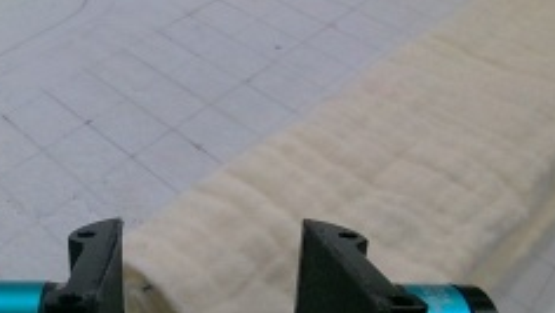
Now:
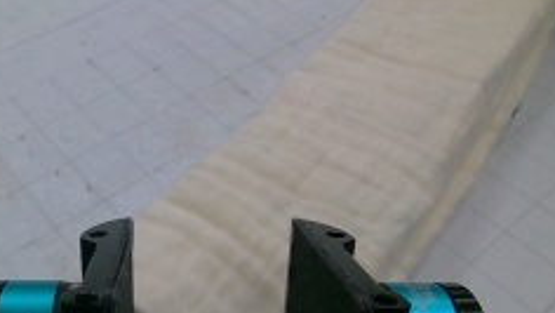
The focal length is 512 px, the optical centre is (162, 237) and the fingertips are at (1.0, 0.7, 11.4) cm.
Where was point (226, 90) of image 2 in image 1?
[176, 146]
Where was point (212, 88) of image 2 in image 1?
[159, 144]
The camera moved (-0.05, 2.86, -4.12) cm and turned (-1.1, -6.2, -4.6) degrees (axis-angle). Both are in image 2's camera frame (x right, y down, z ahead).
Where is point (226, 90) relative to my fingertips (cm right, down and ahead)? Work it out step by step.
In image 1: (176, 146)
Lens distortion: small
Without the rotation = (176, 146) rotated by (1.1, 6.2, 4.6) degrees = (240, 139)
Parallax in y = 139 - 90 = 49 px
Pixels from centre = 139 - 237 = -98 px
Depth = (focal length · move down - pixels from centre · move ahead) / parallax = (512 · 2.86 - (-98) · (-4.12)) / 49 = (1464.32 - 403.76) / 49 = 1060.56 / 49 = 21.6 cm
Right of the camera = (x - centre x) · depth / focal length = (226 - 162) · 21.6 / 512 = 2.7 cm
Down from the camera = (y - centre y) · depth / focal length = (90 - 237) · 21.6 / 512 = -6.2 cm
From the fingertips = (right, down, depth) - fingertips = (2.7, -6.2, 21.6) - (1.0, 0.7, 11.4) = (1.7, -6.9, 10.2) cm
If I closed now, would that point be between the fingertips? no
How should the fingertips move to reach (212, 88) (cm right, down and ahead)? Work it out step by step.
In image 1: (159, 144)
Lens distortion: small
Without the rotation = (159, 144) rotated by (1.1, 6.2, 4.6) degrees = (223, 136)
Parallax in y = 136 - 88 = 48 px
Pixels from centre = 136 - 237 = -101 px
Depth = (focal length · move down - pixels from centre · move ahead) / parallax = (512 · 2.86 - (-101) · (-4.12)) / 48 = (1464.32 - 416.12) / 48 = 1048.2 / 48 = 21.8 cm
Right of the camera = (x - centre x) · depth / focal length = (212 - 162) · 21.8 / 512 = 2.1 cm
Down from the camera = (y - centre y) · depth / focal length = (88 - 237) · 21.8 / 512 = -6.3 cm
From the fingertips = (right, down, depth) - fingertips = (2.1, -6.3, 21.8) - (1.0, 0.7, 11.4) = (1.1, -7.0, 10.4) cm
If I closed now, would that point be between the fingertips? no
